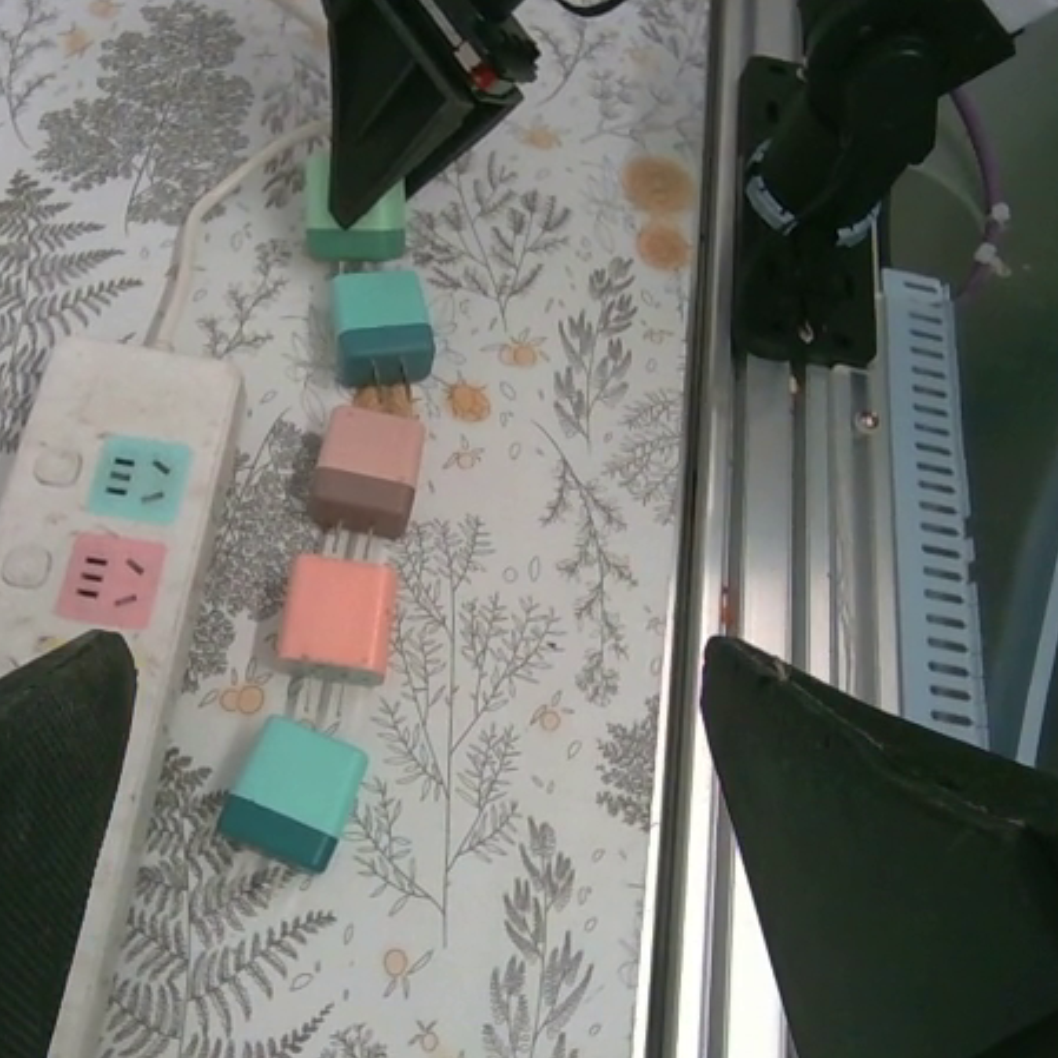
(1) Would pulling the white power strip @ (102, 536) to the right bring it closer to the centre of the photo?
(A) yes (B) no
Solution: A
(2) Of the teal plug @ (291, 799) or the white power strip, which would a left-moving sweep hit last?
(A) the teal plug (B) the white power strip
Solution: B
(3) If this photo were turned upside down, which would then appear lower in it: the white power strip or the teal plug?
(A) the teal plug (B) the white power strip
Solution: B
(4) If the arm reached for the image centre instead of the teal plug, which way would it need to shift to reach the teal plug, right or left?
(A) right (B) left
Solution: B
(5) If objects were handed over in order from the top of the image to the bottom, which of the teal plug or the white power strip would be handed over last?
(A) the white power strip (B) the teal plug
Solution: B
